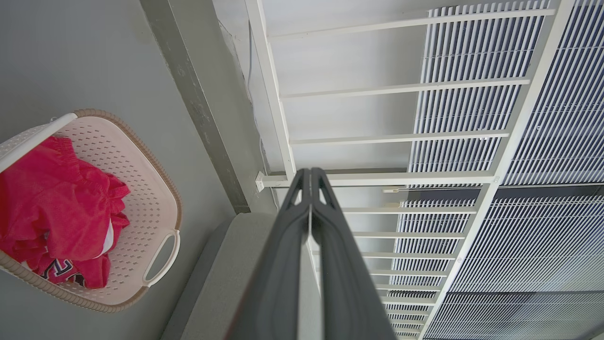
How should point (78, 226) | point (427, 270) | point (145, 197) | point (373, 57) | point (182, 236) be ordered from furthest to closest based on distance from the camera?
point (427, 270), point (373, 57), point (182, 236), point (145, 197), point (78, 226)

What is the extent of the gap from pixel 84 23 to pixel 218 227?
0.60 meters

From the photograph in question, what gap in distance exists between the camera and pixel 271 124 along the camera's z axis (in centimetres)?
111.2

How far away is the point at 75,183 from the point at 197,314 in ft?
1.26

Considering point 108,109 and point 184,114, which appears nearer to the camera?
point 108,109

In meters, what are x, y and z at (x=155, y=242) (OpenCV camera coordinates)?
(-0.277, 0.155, 0.431)

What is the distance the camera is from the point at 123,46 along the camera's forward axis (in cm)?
49.6

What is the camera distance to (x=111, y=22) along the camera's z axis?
46.7 centimetres

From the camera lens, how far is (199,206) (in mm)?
746

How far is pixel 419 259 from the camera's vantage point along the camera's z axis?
1172mm

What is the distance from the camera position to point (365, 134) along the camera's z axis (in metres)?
1.10

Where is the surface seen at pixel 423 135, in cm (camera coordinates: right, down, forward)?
(44.0, -9.5, 81.2)

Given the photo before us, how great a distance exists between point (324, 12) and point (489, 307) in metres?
1.87

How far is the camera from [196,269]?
642 millimetres

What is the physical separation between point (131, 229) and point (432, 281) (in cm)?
147.3

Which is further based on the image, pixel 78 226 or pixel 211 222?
pixel 211 222

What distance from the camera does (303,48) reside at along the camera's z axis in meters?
0.91

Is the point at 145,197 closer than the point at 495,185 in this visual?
Yes

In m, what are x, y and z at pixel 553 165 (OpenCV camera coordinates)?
(1.027, 0.013, 0.873)

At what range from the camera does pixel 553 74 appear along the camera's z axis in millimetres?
691

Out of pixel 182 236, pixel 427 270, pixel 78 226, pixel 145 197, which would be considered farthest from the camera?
pixel 427 270

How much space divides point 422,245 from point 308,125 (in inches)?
33.95

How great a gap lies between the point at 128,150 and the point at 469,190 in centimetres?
118.5
